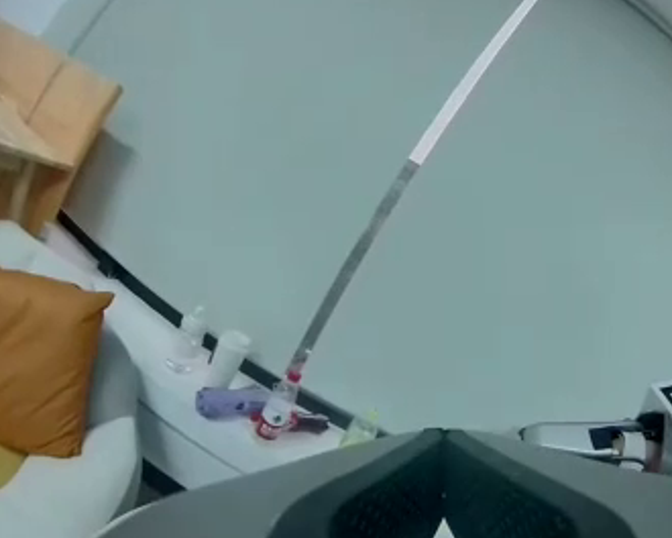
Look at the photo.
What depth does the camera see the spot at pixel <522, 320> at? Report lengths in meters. 0.792
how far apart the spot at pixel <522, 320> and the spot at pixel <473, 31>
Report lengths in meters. 1.005
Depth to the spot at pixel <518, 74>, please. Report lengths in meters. 0.813
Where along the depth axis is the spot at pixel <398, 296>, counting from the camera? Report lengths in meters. 0.871
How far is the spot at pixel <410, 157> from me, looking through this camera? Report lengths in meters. 0.874
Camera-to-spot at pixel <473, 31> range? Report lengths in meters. 0.846
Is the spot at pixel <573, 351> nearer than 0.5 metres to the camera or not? no
